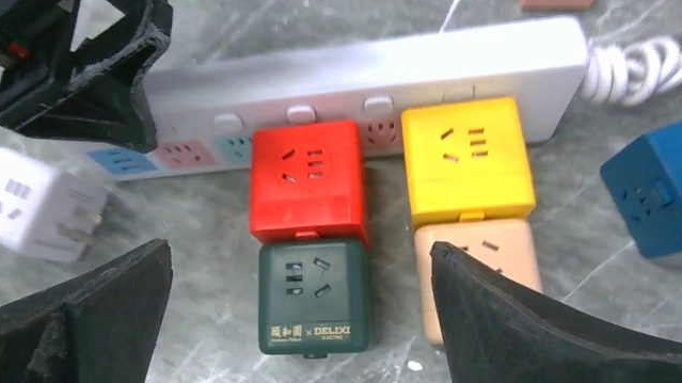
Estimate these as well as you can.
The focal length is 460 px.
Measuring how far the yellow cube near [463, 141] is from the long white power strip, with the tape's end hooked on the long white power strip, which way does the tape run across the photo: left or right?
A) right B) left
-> A
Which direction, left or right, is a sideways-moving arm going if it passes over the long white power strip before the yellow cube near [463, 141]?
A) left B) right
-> B
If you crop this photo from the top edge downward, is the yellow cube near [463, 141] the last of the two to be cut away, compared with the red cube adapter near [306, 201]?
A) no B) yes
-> A
